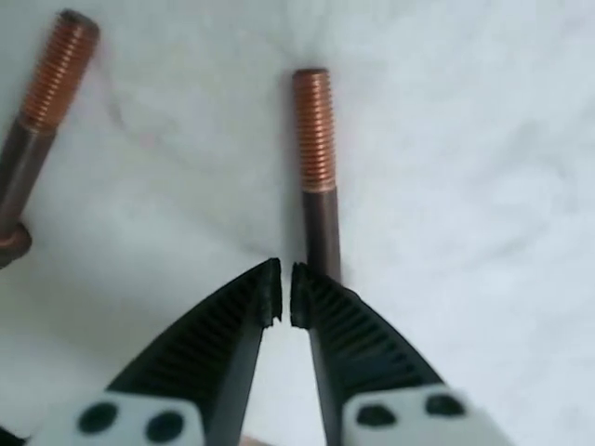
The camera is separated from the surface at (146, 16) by 10.3 cm.
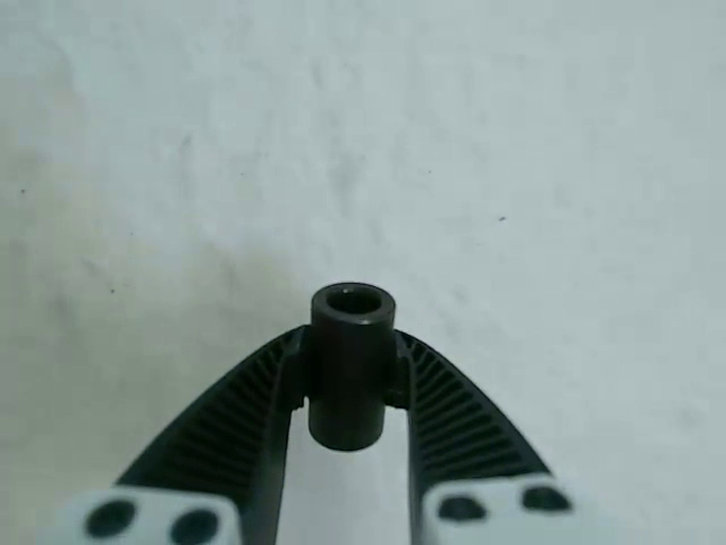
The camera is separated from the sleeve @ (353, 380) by 11.7 cm.
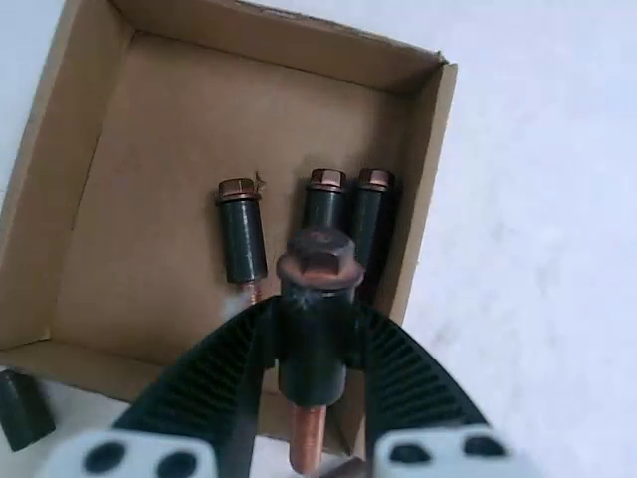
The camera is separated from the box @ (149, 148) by 21.5 cm.
